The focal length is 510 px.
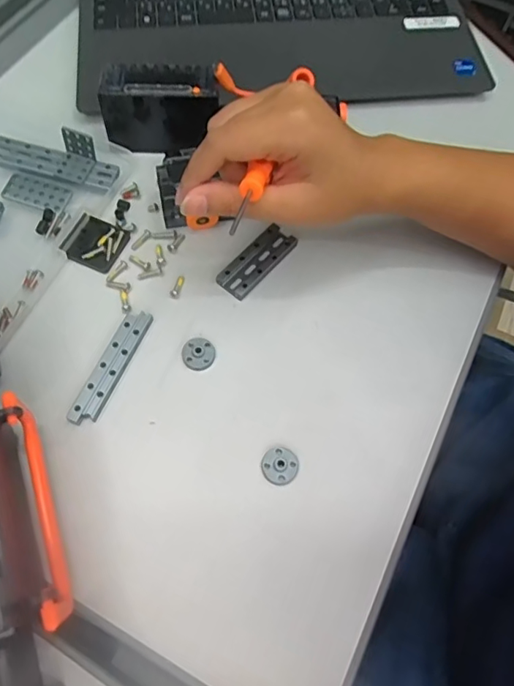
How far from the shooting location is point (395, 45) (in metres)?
0.473

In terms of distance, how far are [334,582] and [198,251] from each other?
0.773 feet

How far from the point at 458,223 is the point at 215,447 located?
0.695ft

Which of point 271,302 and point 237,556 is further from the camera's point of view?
point 271,302

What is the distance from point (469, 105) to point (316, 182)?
10.56 inches

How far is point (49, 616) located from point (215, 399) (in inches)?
5.83

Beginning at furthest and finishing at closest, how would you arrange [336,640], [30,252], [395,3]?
[395,3], [30,252], [336,640]

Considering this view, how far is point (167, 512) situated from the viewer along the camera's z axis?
0.299m

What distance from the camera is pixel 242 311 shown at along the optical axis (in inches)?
13.87

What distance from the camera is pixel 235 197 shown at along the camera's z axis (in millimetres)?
279

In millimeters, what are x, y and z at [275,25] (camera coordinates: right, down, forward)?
(16, -292, 472)

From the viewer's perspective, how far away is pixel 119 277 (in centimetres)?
35.4

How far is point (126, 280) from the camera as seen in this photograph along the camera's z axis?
1.161ft

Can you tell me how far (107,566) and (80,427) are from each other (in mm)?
83

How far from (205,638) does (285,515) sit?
0.079m

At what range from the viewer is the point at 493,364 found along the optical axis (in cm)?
51.4

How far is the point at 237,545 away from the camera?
11.74 inches

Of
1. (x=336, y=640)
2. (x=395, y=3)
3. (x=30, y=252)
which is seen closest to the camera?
(x=336, y=640)

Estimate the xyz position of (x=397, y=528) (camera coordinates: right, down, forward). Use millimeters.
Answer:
(81, 108, 300)

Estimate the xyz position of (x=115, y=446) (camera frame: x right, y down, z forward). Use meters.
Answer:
(-0.088, 0.064, 0.309)

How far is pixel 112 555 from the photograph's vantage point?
0.284 metres

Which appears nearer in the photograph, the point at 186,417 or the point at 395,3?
the point at 186,417

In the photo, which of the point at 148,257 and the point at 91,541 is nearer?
the point at 91,541
